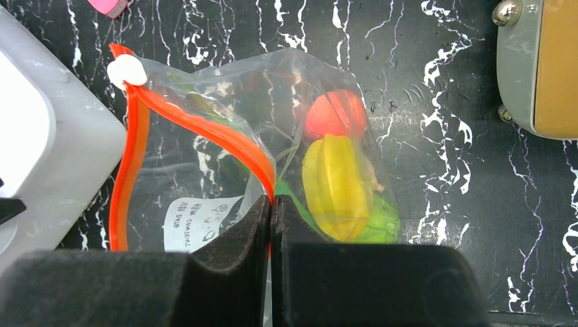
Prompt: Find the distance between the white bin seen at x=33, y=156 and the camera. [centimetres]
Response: ~27.0 cm.

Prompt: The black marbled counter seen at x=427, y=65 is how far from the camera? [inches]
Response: ~13.2 in.

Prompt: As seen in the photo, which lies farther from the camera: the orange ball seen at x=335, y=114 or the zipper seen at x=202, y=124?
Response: The orange ball.

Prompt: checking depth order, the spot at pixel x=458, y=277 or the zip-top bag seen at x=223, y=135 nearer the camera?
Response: The spot at pixel x=458, y=277.

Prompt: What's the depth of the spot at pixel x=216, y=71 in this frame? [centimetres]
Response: ~38.7 cm.

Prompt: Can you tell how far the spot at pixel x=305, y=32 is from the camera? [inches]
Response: ~14.3 in.

